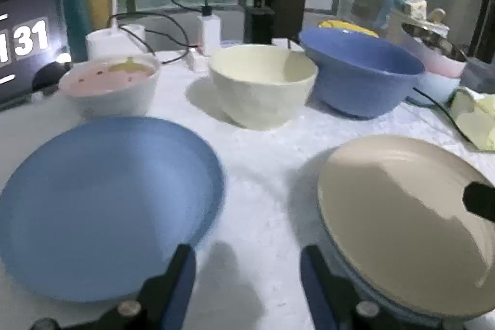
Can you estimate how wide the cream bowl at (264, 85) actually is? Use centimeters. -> Approximately 9.6 centimeters
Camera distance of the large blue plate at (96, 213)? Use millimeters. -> Approximately 214 millimeters
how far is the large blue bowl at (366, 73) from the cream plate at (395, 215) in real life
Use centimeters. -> Approximately 14.4 centimeters
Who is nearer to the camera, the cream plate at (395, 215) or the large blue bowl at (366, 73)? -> The cream plate
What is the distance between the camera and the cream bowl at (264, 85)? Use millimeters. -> Approximately 257 millimeters
